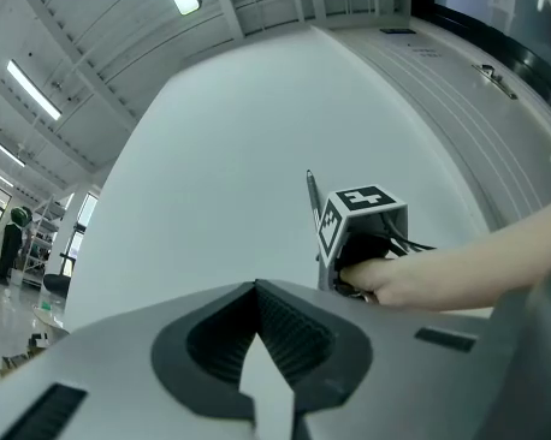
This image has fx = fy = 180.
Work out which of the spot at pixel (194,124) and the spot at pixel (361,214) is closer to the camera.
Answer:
The spot at pixel (361,214).
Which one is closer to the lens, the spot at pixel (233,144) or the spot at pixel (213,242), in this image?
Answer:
The spot at pixel (213,242).
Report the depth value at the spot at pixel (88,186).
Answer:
305.4 centimeters.
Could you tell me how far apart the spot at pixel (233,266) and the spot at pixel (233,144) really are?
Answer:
41.4 centimeters.
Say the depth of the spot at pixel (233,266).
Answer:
41.3 centimeters.
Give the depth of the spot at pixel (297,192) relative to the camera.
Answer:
45.2 centimeters.
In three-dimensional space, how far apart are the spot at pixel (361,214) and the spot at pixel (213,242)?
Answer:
37.1 centimeters.
